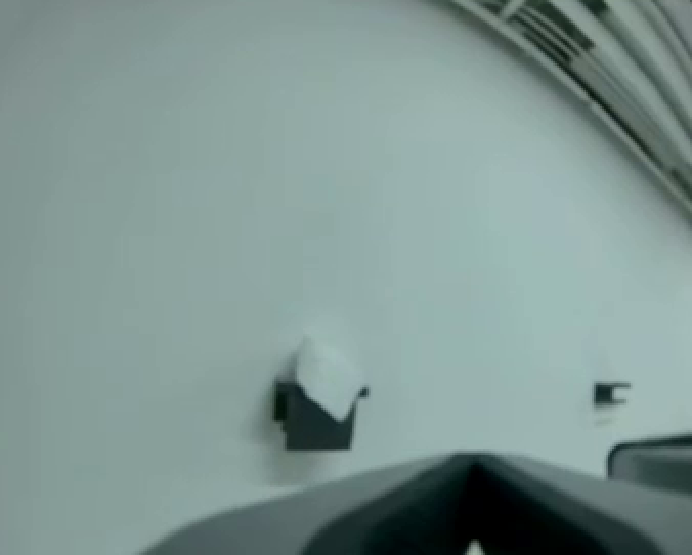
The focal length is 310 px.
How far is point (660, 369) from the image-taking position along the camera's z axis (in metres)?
1.08

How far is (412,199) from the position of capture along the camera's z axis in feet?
2.70

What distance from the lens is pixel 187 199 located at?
0.68 metres

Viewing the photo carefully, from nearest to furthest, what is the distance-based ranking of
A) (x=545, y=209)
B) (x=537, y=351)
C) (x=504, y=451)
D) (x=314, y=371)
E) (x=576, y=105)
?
(x=314, y=371)
(x=504, y=451)
(x=537, y=351)
(x=545, y=209)
(x=576, y=105)

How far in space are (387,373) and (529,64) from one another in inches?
59.08

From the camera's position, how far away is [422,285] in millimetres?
784

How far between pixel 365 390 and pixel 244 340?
26.5 cm

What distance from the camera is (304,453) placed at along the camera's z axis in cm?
63.7

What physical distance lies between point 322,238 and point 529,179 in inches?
31.33

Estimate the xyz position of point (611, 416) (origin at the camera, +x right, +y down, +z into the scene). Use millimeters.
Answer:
(1078, 610, 899)

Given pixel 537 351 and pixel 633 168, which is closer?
pixel 537 351

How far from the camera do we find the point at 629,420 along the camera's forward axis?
93.2cm

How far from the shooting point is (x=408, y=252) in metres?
0.79

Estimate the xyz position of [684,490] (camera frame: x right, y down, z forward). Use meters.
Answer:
(0.132, 0.094, 0.059)

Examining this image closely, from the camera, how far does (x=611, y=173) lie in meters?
1.20

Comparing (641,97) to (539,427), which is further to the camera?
(641,97)

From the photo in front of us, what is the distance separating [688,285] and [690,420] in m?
1.09

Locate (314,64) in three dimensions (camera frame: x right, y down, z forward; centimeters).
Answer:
(-12.4, -58.4, 81.5)

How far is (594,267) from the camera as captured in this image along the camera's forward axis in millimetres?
1011

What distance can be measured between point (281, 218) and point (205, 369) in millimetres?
350

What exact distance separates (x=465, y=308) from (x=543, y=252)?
0.42 metres

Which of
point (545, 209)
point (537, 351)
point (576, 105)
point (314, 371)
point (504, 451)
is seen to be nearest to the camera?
point (314, 371)

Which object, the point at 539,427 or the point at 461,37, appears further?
the point at 461,37
